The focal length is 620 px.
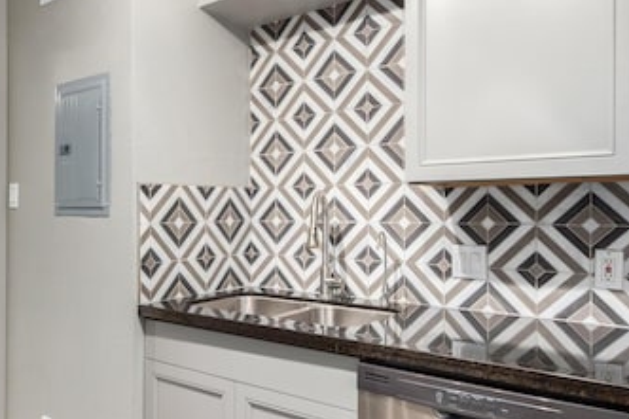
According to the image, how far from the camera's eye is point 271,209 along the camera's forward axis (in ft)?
8.84

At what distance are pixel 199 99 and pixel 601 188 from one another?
1516 millimetres

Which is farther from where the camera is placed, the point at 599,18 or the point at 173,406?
the point at 173,406

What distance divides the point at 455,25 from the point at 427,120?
0.93 ft

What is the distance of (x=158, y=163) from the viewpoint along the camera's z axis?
2.38m

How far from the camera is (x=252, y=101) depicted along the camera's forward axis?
2.77m

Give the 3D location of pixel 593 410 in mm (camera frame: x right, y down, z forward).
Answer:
(580, 422, 1368)

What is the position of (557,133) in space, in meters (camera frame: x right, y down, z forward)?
(0.64, -0.20, 1.72)

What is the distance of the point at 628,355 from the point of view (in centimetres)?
161

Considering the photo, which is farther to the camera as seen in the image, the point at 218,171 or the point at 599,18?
the point at 218,171

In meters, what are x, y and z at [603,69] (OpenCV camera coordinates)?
(0.72, -0.36, 1.65)

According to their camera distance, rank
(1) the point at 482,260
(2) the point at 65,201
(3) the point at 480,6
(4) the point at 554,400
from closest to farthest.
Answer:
1. (4) the point at 554,400
2. (3) the point at 480,6
3. (1) the point at 482,260
4. (2) the point at 65,201

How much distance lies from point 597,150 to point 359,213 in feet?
3.16

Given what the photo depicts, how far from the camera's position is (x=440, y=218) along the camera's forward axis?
2.24 metres

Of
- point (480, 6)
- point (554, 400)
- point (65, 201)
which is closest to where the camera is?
point (554, 400)

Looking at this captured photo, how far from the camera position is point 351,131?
8.05 ft

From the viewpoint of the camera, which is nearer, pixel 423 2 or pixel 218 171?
pixel 423 2

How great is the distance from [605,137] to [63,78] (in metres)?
2.10

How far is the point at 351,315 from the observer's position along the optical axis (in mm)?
2328

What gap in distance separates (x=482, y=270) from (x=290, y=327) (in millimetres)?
701

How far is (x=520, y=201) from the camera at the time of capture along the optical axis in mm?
2099

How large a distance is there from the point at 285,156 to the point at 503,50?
1104mm

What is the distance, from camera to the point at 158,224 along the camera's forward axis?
237cm
